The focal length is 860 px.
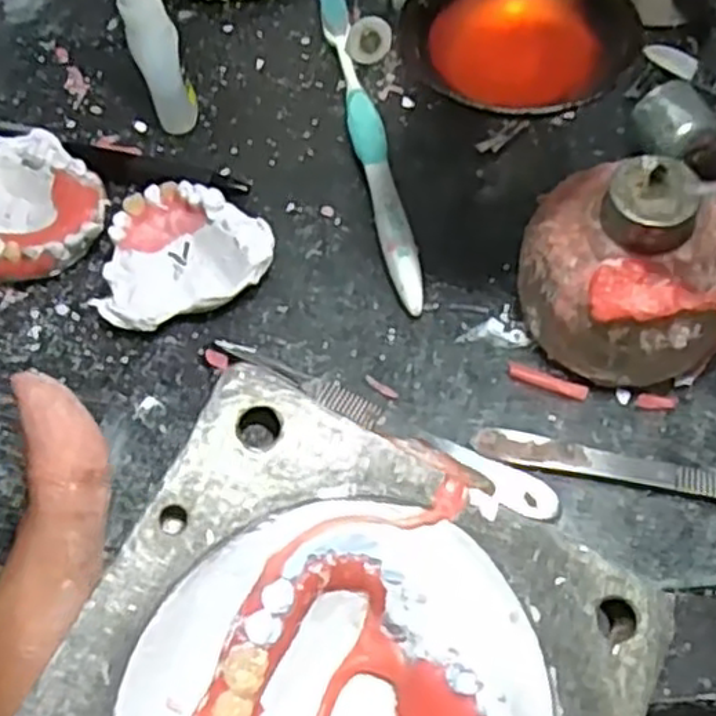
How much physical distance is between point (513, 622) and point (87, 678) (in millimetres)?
99

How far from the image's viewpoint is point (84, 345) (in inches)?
13.26

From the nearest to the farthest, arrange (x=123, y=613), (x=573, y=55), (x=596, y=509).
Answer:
1. (x=123, y=613)
2. (x=573, y=55)
3. (x=596, y=509)

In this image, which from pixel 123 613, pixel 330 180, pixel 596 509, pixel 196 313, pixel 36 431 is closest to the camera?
pixel 123 613

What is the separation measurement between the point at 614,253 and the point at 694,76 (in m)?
0.151

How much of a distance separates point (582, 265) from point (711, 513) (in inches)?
3.71

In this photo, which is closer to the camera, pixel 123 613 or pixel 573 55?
pixel 123 613

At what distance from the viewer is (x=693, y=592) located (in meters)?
0.281

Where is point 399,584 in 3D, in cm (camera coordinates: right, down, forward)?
(1.0, 5.4, 20.7)

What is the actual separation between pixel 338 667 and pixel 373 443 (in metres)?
0.054

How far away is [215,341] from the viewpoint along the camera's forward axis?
1.095 feet

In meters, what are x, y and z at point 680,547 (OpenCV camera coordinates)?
(0.107, 0.063, 0.286)

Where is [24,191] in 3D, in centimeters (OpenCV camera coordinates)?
(-13.8, -6.9, 36.0)

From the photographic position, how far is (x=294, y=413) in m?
0.218

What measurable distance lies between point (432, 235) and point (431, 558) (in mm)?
170

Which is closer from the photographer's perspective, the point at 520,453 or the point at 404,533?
the point at 404,533

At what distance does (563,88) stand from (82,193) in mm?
193

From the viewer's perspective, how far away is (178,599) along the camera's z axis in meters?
0.201

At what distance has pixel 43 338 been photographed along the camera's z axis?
1.114 feet

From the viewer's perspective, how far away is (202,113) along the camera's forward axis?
39.2 centimetres

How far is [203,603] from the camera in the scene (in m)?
0.204

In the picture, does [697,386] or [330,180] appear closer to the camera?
[697,386]

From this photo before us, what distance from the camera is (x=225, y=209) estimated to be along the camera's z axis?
13.28 inches
